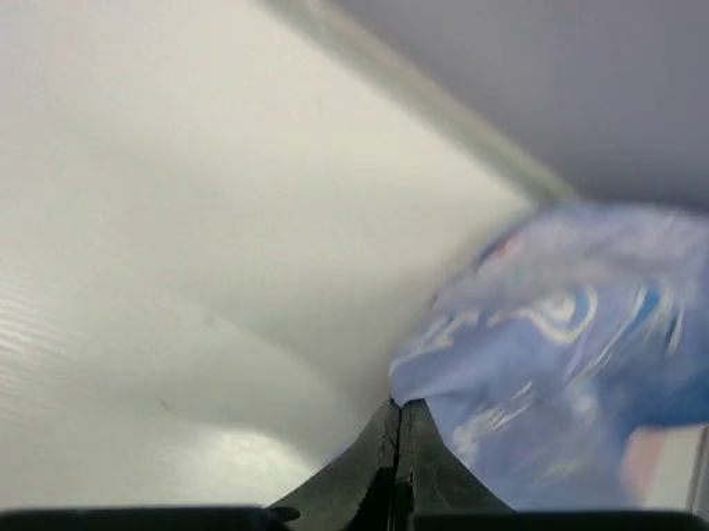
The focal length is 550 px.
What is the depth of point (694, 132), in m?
0.361
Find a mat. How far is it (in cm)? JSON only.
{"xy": [601, 347], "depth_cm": 36.8}
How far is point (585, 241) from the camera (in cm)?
38.8
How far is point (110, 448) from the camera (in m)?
0.270
